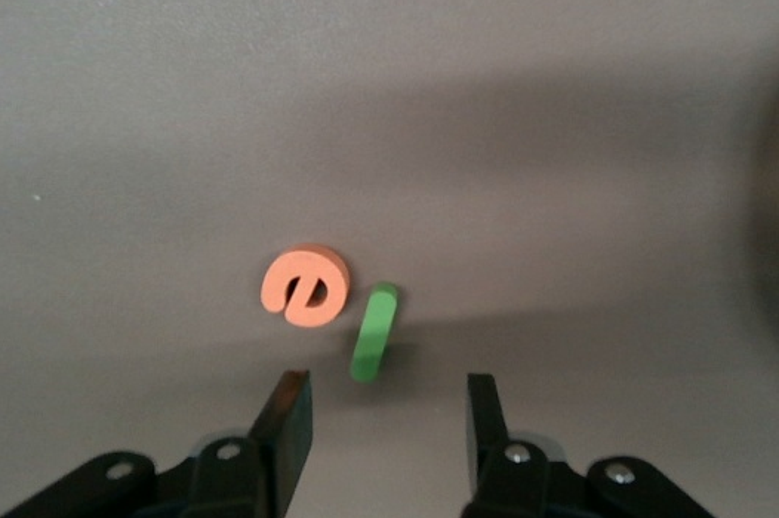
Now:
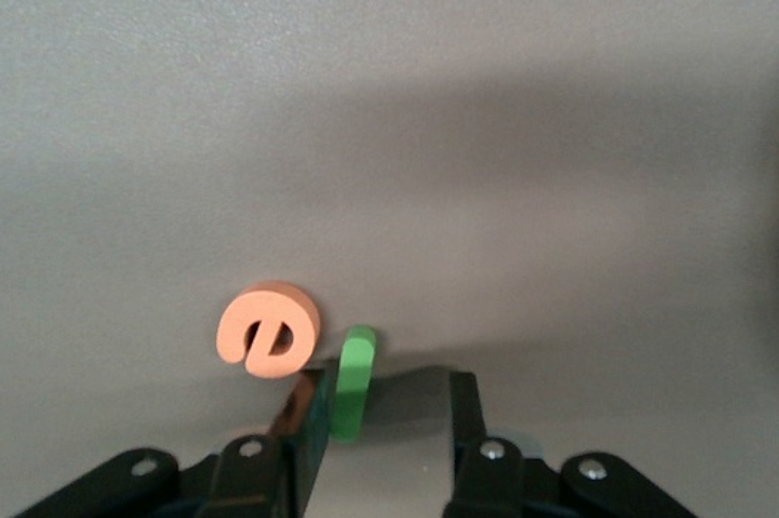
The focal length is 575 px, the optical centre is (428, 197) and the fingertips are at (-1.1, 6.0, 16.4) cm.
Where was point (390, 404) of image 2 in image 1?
[408, 353]
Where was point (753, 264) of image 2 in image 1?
[729, 243]
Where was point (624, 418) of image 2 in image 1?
[618, 381]
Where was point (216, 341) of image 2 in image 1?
[261, 293]
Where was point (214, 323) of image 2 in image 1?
[258, 277]
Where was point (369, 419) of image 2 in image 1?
[386, 367]
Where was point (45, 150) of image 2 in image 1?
[115, 123]
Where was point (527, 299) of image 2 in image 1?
[533, 268]
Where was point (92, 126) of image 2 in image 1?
[157, 103]
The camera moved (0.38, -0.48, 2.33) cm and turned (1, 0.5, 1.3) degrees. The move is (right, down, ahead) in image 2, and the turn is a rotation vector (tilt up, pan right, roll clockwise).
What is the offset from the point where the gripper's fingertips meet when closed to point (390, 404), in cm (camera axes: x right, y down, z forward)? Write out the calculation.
In image 1: (408, 353)
Lens distortion: small
Corrected for the turn = (408, 353) rotated by (-1, -0.5, -1.3) degrees = (407, 364)
Shift in y = 364 - 404 = -40 px
Pixels from centre = 364 - 197 = 167 px
Depth = (focal length * move down - pixels from centre * move ahead) / shift = (575 * (-0.48) - 167 * 2.33) / (-40) = (-276 - 389.11) / (-40) = -665.11 / (-40) = 16.6 cm
Right of the camera = (x - centre x) * depth / focal length = (390 - 428) * 16.6 / 575 = -1.1 cm
Down from the camera = (y - centre y) * depth / focal length = (404 - 197) * 16.6 / 575 = 6.0 cm
Offset = (right, down, depth) - fingertips = (-1.1, 6.0, 16.6) - (-1.1, 6.0, 16.4) = (0.0, 0.0, 0.2) cm
Between the fingers? yes
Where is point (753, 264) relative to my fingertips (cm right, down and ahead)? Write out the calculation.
In image 1: (729, 243)
Lens distortion: small
Corrected for the turn = (729, 243) rotated by (-1, -0.5, -1.3) degrees = (724, 246)
Shift in x = 724 - 753 = -29 px
Pixels from centre = 724 - 428 = 296 px
Depth = (focal length * move right - pixels from centre * move ahead) / shift = (575 * 0.38 - 296 * 2.33) / (-29) = (218.5 - 689.68) / (-29) = -471.18 / (-29) = 16.2 cm
Right of the camera = (x - centre x) * depth / focal length = (753 - 428) * 16.2 / 575 = 9.2 cm
Down from the camera = (y - centre y) * depth / focal length = (264 - 197) * 16.2 / 575 = 1.9 cm
Offset = (right, down, depth) - fingertips = (9.2, 1.9, 16.2) - (-1.1, 6.0, 16.4) = (10.3, -4.1, -0.2) cm
Between the fingers? no
